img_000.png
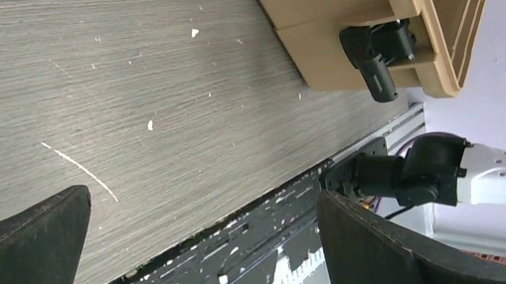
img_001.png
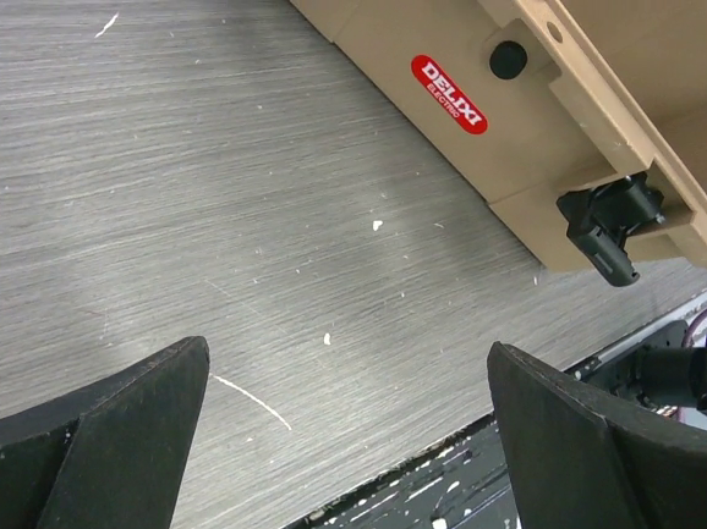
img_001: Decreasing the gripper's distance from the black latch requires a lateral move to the right.
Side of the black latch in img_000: right.
